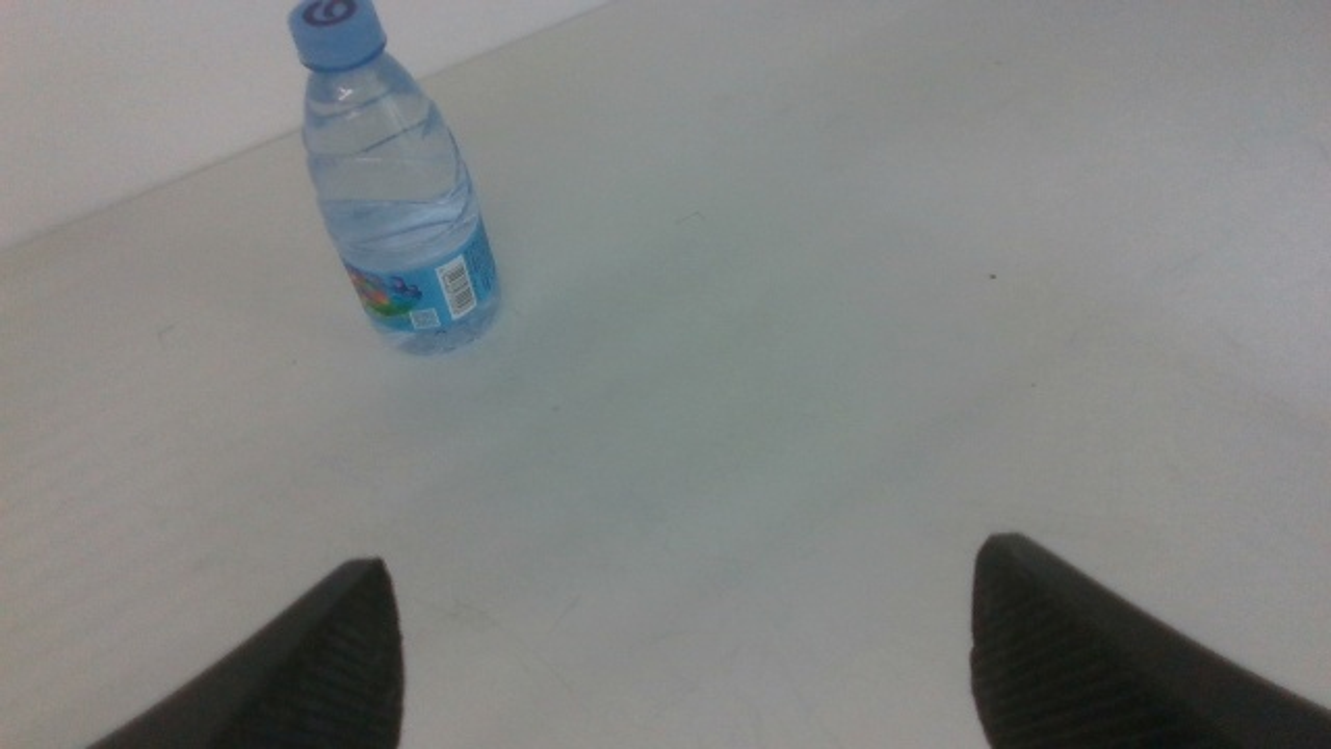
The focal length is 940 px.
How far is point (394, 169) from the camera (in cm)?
38.4
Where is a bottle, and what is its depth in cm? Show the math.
Pixel: (412, 290)
Edge pixels: (317, 193), (459, 150)
Size in the image = sqrt((459 - 317)^2 + (193 - 150)^2) = 148 px
Real size ≈ 6.0 cm
Distance from the camera = focal length * real size / size in the image = 940 * 6.0 / 148 = 38.1 cm
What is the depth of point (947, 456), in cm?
40.0
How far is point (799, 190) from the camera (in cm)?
52.6
